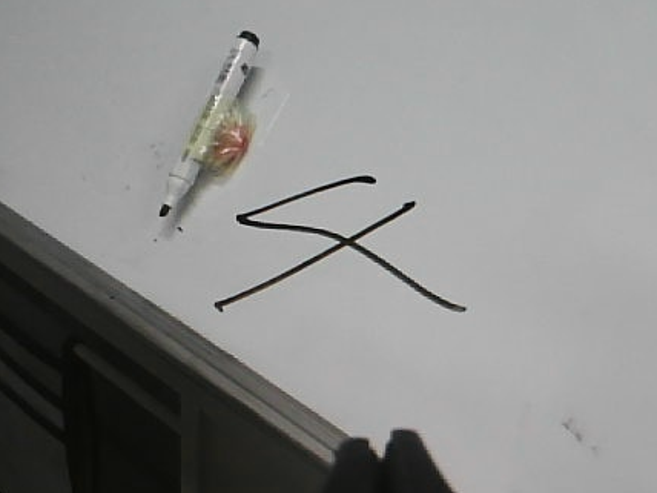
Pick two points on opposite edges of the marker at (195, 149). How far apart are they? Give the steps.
Physical span ≈ 12.9 cm
Opposite edges: (163, 215), (253, 33)
Apparent span = √((253 - 163)² + (215 - 33)²) = 203 px
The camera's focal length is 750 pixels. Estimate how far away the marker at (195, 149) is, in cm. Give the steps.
Distance from the camera = focal length · physical span / apparent span = 750 · 12.9 / 203 = 47.7 cm
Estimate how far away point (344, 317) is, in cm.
39.8
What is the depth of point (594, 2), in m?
0.414
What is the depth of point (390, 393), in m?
0.371
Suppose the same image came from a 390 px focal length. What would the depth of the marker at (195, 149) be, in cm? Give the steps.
Distance from the camera = focal length · physical span / apparent span = 390 · 12.9 / 203 = 24.8 cm
